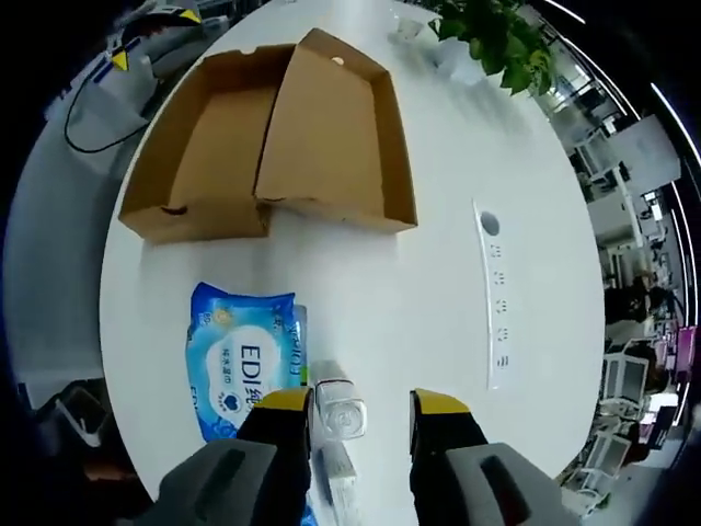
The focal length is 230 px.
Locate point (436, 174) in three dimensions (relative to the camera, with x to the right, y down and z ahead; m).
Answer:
(0.113, -0.158, 0.305)

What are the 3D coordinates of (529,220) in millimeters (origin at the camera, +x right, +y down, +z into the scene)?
(327, -117, 351)

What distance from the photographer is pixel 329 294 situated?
0.246 m

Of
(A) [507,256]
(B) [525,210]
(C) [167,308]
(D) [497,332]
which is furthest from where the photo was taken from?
(B) [525,210]

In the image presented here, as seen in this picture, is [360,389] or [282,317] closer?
[282,317]

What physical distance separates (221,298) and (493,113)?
0.668 meters

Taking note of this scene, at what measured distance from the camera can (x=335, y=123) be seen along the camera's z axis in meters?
0.225

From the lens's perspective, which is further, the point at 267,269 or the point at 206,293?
the point at 267,269

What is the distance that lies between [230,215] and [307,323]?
5.19 inches

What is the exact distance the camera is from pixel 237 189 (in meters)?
0.233

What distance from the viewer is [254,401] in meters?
0.178

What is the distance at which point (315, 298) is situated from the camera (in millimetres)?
242

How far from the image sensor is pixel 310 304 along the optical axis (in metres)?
0.240

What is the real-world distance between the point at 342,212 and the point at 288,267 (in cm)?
9.6

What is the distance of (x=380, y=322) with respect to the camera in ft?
0.836

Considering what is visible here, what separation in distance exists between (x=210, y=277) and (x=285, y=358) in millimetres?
125

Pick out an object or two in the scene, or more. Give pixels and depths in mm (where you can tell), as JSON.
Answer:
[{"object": "white power strip", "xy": [495, 290], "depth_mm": 301}, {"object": "blue wipes pack", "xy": [241, 356], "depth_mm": 181}, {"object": "clear bottle", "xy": [337, 414]}]

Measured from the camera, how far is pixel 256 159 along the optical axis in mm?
243
